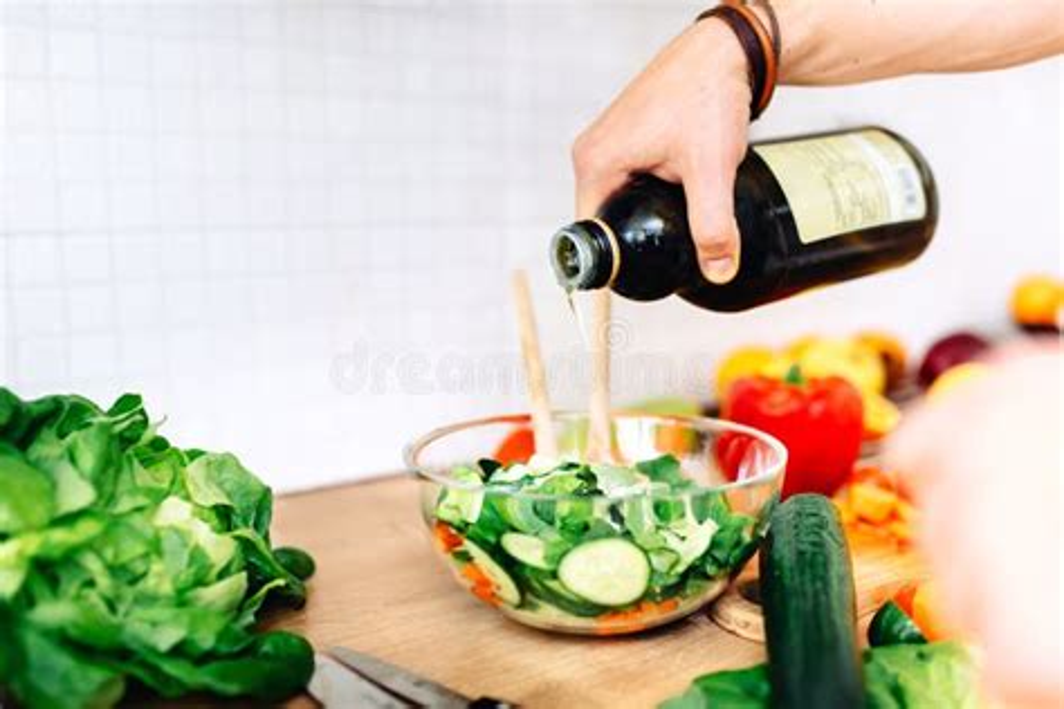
Looking at this photo, is the dark glass bottle or the red bell pepper at (804, 425) farther from where the picture was taken? Reply in plain English.
Answer:
The red bell pepper is further.
How much distance separates the camera from the glass bowl in centimeters? Reply in plain English.
Answer:
I'd say 95.2cm.
Guess how far the cucumber slice at (607, 571) is from the lens. (in centimeters) Reply in plain English.
Answer:
It's about 94.9cm away.
